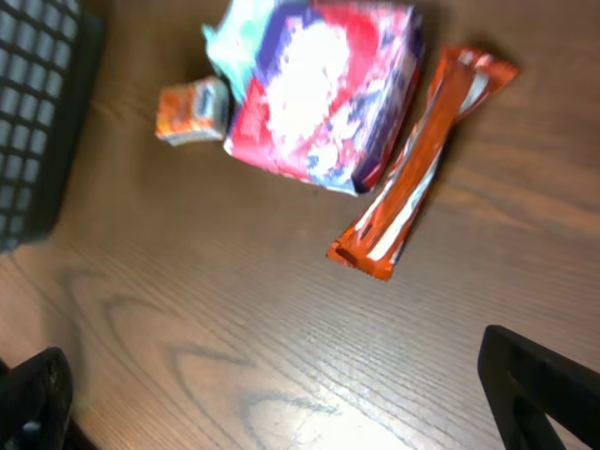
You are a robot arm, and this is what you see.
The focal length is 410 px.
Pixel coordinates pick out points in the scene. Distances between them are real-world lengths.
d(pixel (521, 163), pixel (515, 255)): 6 cm
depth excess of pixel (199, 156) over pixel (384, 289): 9 cm
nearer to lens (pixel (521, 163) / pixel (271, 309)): Pixel (521, 163)
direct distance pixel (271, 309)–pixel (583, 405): 30 cm
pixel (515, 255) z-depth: 28 cm
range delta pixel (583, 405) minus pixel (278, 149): -23 cm
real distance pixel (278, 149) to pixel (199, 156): 14 cm
